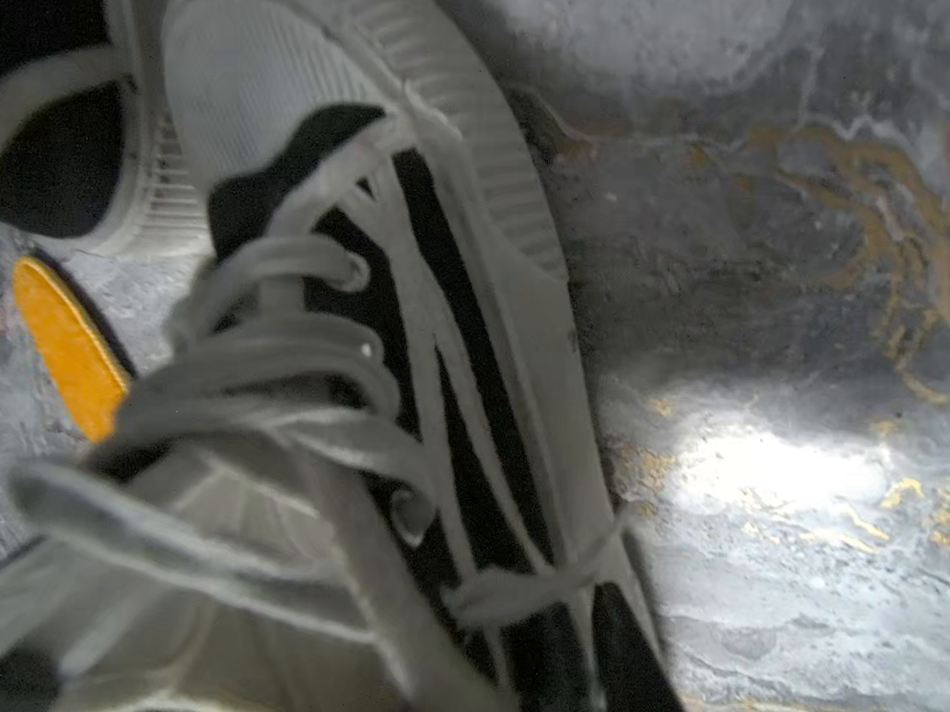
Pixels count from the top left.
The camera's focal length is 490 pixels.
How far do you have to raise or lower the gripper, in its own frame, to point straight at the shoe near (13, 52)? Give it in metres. Move the gripper 0.093 m up.
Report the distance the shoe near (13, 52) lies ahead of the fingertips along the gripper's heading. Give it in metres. Around 0.087 m forward.
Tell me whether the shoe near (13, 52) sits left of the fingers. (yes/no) Yes
